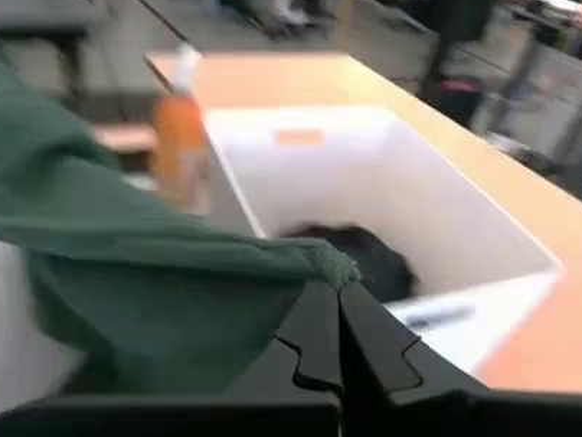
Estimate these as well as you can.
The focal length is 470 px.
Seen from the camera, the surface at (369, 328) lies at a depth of 78 millimetres.
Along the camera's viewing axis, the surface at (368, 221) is 781 millimetres out.
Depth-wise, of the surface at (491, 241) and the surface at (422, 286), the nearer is the surface at (491, 241).
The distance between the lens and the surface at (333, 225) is 786 millimetres.
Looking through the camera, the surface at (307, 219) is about 769 millimetres away.
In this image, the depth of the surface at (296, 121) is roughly 662 millimetres.
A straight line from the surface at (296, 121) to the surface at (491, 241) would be 303 millimetres long.
